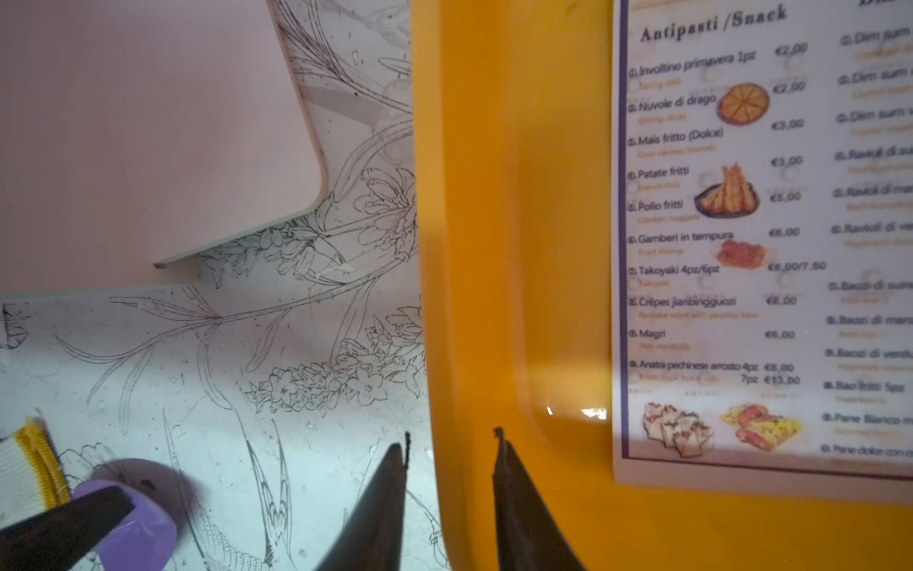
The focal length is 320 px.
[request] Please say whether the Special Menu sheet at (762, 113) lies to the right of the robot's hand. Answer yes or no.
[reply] yes
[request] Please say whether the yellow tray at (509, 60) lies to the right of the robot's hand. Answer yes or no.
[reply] yes
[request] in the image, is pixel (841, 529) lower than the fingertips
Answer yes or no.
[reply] yes
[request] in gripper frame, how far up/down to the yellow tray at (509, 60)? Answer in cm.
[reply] up 10.5 centimeters
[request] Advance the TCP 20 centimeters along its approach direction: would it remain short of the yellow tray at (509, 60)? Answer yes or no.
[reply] no
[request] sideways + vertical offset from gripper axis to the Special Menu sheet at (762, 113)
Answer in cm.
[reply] right 11.8 centimeters, up 8.6 centimeters
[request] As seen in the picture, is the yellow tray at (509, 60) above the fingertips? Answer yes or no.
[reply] yes
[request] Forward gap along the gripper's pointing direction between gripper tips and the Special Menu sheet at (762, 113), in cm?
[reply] ~7.3 centimeters
